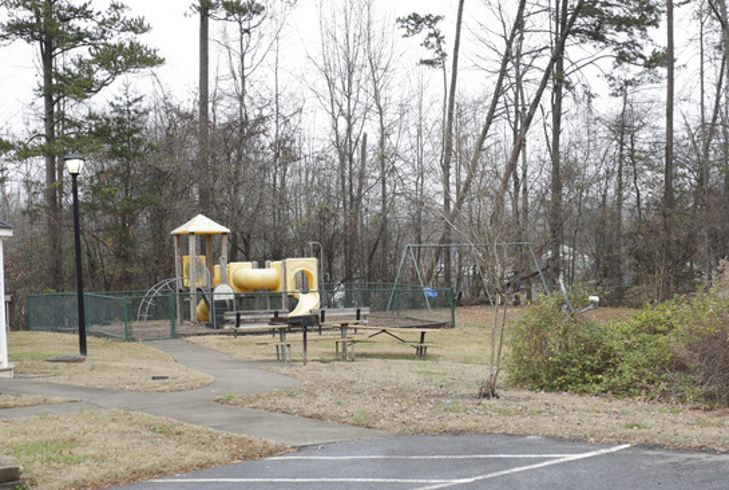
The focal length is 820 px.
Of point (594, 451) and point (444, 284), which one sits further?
point (444, 284)

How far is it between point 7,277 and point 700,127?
33.2m

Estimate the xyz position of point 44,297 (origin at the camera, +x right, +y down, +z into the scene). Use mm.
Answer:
(-9952, 1646, 25333)

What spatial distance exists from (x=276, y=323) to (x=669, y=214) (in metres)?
19.7

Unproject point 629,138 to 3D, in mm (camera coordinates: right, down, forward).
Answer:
(13524, -5433, 42444)

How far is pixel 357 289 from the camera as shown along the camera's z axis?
25.6m

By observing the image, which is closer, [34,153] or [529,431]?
[529,431]

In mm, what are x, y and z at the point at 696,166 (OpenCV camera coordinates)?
(15228, -3593, 38238)

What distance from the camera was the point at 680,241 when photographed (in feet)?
110

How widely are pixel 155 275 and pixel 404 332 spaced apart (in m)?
15.5

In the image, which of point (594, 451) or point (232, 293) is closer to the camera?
point (594, 451)

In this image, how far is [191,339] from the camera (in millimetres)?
21376

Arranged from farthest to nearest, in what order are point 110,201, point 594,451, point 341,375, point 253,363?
1. point 110,201
2. point 253,363
3. point 341,375
4. point 594,451

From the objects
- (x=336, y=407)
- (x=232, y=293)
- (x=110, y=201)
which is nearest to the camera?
(x=336, y=407)

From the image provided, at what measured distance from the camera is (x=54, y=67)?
30782 millimetres

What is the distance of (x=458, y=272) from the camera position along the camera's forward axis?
128ft

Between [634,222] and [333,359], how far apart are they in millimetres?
22076

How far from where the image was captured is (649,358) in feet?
38.8

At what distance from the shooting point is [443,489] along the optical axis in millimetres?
6639

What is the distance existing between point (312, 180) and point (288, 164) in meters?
1.31

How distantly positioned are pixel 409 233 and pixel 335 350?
847 inches

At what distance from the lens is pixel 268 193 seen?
33966 mm

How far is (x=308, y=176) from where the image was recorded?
38883 mm
